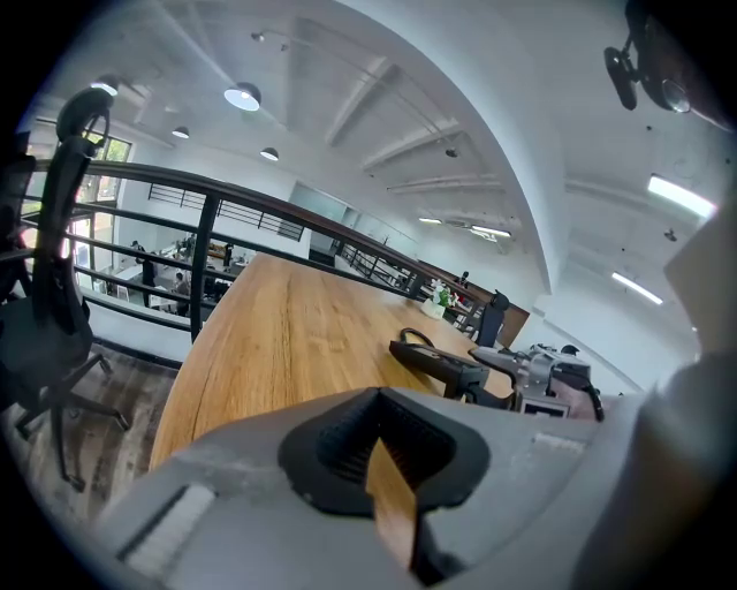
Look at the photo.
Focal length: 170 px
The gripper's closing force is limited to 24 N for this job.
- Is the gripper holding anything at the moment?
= Nothing that I can see
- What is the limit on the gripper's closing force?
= 24 N
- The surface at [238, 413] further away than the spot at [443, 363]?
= No
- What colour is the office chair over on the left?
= The office chair is black.
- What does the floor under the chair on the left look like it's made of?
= Wooden planks, or something wood-look
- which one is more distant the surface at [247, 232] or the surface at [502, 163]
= surface at [247, 232]
